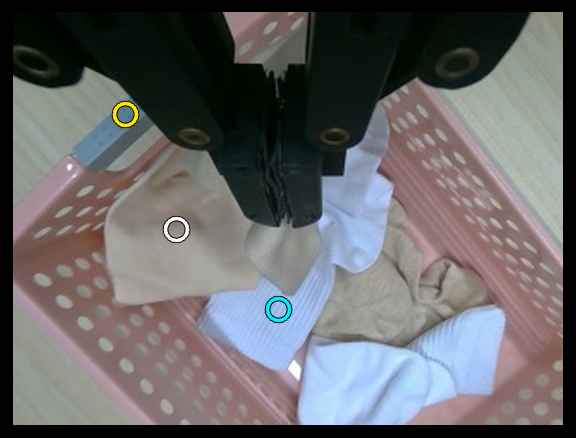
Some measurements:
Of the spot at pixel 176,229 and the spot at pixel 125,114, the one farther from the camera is the spot at pixel 176,229.
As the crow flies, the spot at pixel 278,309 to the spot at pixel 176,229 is 8.3 cm.
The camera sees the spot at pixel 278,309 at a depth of 24.6 cm.
